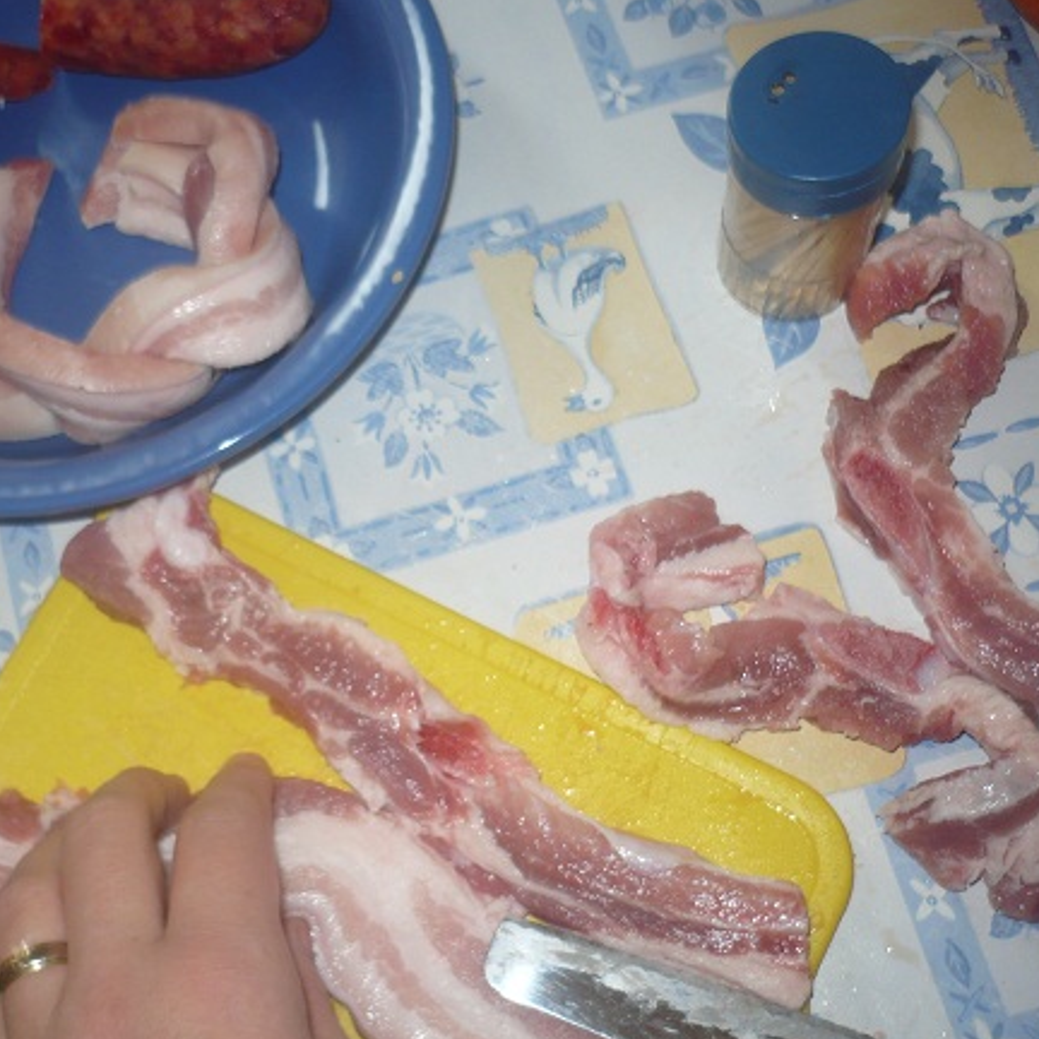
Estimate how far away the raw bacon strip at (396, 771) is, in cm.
40.6
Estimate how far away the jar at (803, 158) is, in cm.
43.0
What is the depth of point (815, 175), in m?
0.41
